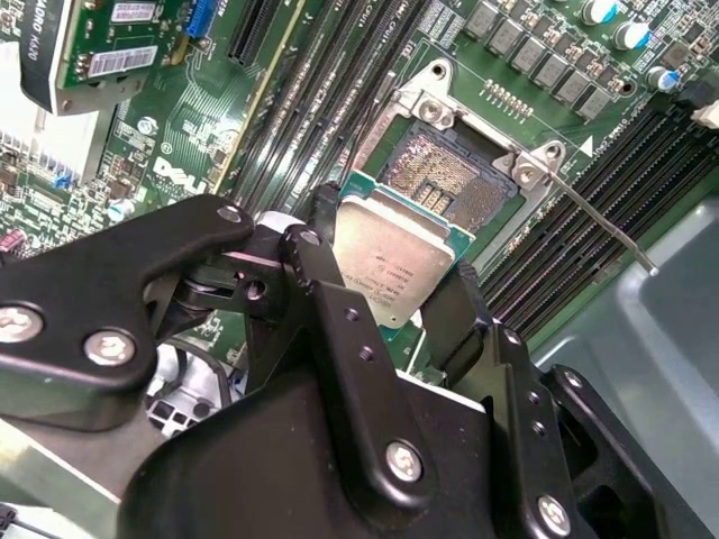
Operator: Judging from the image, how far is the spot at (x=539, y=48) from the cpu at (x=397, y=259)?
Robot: 4 in
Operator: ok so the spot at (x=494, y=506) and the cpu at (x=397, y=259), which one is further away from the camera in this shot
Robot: the cpu at (x=397, y=259)
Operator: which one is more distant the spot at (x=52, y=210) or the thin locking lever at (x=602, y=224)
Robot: the spot at (x=52, y=210)
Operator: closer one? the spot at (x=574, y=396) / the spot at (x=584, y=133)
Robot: the spot at (x=574, y=396)
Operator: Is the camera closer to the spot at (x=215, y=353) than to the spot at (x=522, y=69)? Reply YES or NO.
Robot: NO
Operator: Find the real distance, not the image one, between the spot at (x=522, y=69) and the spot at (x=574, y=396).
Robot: 5 in
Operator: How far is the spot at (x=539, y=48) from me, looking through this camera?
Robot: 6 in
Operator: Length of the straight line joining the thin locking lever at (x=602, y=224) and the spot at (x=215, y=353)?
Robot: 8 in
